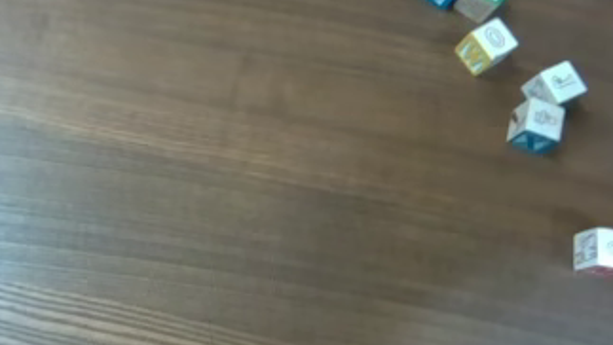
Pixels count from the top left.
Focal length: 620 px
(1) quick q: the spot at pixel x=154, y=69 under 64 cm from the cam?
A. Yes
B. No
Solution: A
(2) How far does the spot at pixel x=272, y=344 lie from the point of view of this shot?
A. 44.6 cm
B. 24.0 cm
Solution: A
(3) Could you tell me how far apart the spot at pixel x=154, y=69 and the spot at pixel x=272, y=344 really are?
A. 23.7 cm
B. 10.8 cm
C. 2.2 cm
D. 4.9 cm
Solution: A
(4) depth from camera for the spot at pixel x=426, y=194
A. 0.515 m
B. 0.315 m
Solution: A
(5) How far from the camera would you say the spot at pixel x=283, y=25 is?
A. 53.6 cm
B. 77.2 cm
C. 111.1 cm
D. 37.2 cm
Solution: A
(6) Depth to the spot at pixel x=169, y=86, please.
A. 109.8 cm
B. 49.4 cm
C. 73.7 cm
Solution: B
